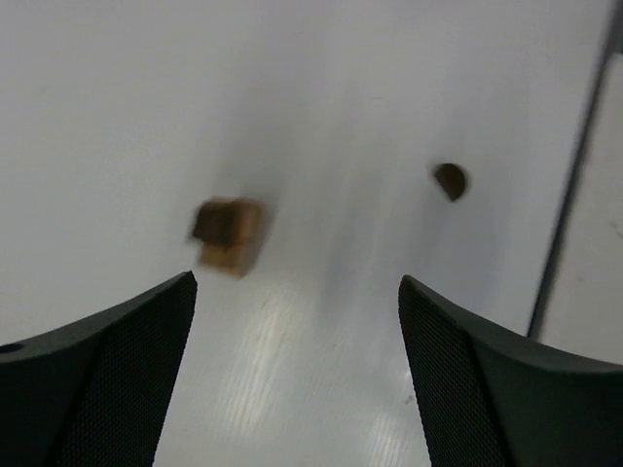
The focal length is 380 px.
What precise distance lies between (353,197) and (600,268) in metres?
0.23

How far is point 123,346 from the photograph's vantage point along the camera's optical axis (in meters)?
0.09

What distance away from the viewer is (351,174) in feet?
1.21

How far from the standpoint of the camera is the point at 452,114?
36.5 centimetres

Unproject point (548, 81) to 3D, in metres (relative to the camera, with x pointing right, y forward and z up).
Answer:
(0.227, 0.359, 0.148)

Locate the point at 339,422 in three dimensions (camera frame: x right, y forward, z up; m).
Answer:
(0.027, 0.351, -0.173)

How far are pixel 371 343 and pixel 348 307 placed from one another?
39mm

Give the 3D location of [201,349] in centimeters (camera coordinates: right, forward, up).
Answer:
(-10.6, 36.9, -11.1)

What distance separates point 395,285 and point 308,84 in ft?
0.71

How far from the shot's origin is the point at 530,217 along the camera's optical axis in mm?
350

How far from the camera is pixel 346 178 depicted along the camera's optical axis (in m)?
0.37

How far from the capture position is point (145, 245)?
38.4 centimetres

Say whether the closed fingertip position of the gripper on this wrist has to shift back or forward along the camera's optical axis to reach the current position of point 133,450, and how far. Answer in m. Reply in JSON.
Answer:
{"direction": "back", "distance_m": 0.049}

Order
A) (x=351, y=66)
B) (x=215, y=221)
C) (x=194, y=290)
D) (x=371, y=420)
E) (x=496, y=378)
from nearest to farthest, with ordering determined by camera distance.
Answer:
(x=496, y=378) → (x=194, y=290) → (x=215, y=221) → (x=371, y=420) → (x=351, y=66)

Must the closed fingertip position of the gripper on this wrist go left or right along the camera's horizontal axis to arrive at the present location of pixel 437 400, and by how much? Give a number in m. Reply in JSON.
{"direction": "right", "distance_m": 0.041}

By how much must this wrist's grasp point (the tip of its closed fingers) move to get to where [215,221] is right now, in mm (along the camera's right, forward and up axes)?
(-72, 166, 30)

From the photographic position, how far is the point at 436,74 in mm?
370

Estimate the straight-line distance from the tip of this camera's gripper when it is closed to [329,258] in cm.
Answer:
21.7

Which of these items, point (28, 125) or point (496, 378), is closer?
point (496, 378)

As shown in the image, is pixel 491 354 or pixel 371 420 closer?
pixel 491 354

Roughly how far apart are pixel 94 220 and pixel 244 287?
174mm

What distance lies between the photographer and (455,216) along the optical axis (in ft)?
1.17

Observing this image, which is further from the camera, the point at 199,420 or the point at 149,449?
the point at 199,420

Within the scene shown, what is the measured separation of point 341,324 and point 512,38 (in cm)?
32.2

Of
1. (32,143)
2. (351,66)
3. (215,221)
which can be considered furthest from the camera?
(32,143)

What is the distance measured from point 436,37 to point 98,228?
0.39m

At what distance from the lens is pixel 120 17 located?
1.344 feet
